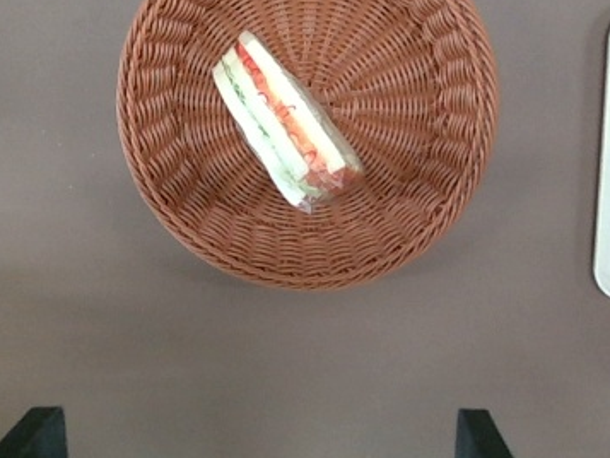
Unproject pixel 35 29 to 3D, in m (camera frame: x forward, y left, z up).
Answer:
(0.547, 0.224, 0.165)

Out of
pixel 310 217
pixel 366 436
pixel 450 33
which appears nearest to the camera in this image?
pixel 450 33

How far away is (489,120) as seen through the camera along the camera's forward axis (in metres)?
0.505

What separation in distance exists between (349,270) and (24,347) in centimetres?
32.3

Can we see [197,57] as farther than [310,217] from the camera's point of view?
No

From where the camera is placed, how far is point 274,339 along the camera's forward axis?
62.7cm

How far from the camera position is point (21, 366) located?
641 mm

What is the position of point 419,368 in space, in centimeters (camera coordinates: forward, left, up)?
(63.4, -10.9, -13.2)

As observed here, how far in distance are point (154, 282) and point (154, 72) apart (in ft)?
0.645

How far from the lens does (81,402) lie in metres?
0.652

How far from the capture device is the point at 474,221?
589 millimetres

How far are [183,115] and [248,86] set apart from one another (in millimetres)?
82

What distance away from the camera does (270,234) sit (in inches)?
22.59

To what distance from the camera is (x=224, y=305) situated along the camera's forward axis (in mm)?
618

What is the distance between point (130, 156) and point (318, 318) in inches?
8.97

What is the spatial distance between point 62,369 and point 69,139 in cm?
22.5

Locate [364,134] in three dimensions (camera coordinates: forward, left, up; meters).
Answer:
(0.552, -0.050, 0.079)

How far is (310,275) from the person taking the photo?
554 mm

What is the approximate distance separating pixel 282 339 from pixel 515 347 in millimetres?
219

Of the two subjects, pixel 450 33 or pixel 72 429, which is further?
pixel 72 429

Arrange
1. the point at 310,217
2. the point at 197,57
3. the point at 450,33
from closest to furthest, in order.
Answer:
the point at 450,33, the point at 197,57, the point at 310,217

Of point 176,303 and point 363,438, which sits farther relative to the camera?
point 363,438

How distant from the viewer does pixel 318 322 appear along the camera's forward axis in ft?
2.039
